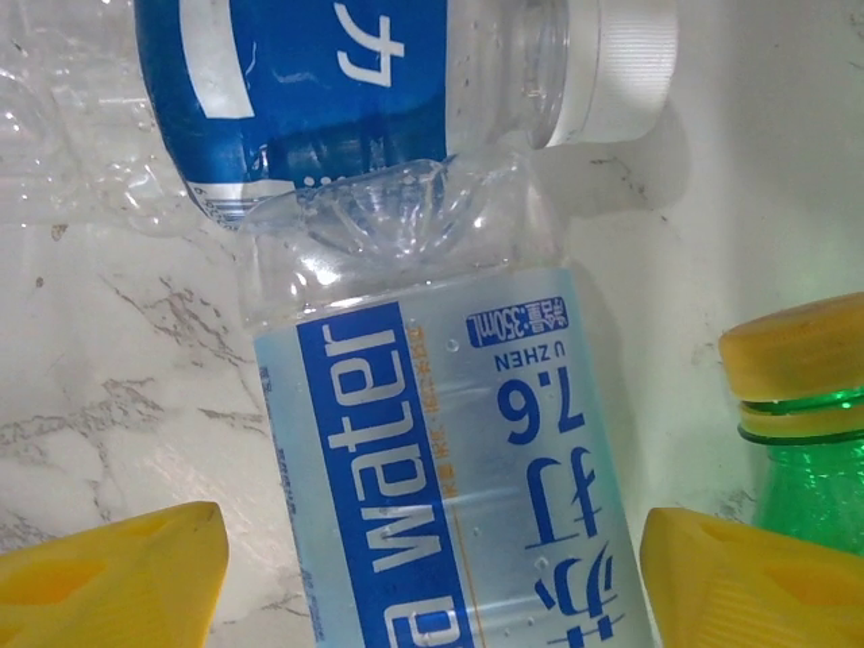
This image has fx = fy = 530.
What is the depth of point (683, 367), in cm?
13.1
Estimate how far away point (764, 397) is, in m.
0.099
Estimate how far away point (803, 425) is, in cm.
9.5
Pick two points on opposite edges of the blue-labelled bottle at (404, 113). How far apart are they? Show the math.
Actual size ≈ 8.7 cm
Edge pixels: (155, 113), (658, 113)
Apparent size = 658 - 155 = 503 px
